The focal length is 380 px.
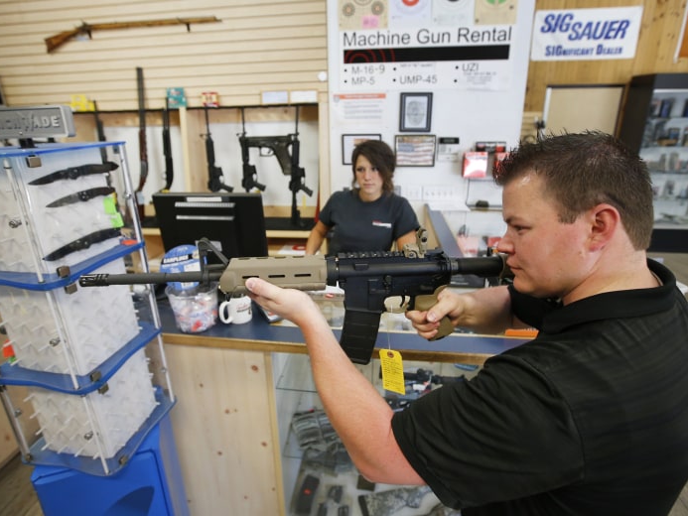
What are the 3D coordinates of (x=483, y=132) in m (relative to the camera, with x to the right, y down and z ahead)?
(1.16, -1.04, 3.15)

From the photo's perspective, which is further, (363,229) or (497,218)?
(497,218)

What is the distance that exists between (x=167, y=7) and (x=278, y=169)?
62.1 inches

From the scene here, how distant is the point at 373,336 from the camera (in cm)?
112

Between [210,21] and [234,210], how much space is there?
2.51 m

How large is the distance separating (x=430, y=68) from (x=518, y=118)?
2.70 feet

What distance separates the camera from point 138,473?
4.08ft

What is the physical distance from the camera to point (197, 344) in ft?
4.44

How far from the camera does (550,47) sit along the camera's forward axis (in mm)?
4560

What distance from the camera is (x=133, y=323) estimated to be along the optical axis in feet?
4.02

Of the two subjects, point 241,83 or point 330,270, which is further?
point 241,83

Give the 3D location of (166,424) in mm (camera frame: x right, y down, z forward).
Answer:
(-643, 603, 1406)

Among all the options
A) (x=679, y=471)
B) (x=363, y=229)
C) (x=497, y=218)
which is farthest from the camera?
(x=497, y=218)

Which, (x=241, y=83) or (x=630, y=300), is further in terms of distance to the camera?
(x=241, y=83)

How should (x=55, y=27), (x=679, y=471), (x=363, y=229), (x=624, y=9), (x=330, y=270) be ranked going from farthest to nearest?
1. (x=624, y=9)
2. (x=55, y=27)
3. (x=363, y=229)
4. (x=330, y=270)
5. (x=679, y=471)

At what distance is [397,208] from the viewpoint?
7.87ft

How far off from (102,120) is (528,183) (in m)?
4.27

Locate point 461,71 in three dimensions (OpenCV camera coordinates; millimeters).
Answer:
(929, -1471, 3017)

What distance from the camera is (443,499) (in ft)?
2.10

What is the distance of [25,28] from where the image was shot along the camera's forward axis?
3.50 meters

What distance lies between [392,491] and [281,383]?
83 centimetres

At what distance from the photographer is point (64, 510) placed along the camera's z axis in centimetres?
122

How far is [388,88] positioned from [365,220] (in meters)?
1.37
